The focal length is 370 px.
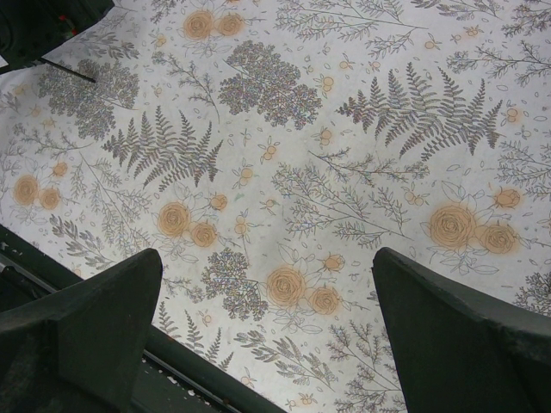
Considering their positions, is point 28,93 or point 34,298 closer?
point 34,298

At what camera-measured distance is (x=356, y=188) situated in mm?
381

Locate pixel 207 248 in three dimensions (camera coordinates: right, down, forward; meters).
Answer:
(-0.074, 0.046, 0.406)

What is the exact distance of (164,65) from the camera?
0.453m

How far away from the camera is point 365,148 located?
38.6 centimetres

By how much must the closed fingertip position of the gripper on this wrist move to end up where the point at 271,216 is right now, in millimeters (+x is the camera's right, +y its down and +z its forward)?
(-1, -9, 247)

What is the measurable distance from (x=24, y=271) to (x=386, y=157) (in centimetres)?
45.2

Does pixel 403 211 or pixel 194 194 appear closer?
pixel 403 211

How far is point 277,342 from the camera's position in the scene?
376 mm

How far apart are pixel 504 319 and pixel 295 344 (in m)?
0.318

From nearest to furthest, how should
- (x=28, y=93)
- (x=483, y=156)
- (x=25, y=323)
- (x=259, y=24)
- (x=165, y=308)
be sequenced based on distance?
1. (x=25, y=323)
2. (x=483, y=156)
3. (x=165, y=308)
4. (x=259, y=24)
5. (x=28, y=93)

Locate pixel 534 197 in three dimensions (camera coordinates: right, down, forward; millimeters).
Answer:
(239, -8, 345)

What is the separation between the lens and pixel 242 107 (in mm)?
422

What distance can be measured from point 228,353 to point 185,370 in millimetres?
55

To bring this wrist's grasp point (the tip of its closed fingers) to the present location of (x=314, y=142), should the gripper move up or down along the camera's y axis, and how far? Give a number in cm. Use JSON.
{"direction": "up", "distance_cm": 8.8}

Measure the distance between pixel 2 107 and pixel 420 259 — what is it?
56.6 cm

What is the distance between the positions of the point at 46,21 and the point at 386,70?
0.348m

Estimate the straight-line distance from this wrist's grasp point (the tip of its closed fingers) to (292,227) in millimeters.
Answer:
242

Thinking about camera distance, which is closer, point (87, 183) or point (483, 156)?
point (483, 156)

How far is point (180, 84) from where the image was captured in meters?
0.444

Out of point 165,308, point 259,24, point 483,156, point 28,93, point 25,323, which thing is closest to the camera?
point 25,323

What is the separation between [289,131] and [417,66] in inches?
5.76

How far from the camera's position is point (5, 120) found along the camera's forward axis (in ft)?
1.627

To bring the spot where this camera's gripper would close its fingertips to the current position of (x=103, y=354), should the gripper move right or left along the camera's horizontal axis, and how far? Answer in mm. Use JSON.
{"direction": "left", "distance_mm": 42}

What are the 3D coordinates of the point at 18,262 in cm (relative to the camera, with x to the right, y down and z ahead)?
(-32.4, 7.1, 45.9)

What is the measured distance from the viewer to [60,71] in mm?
487

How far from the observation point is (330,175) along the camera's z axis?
1.277ft
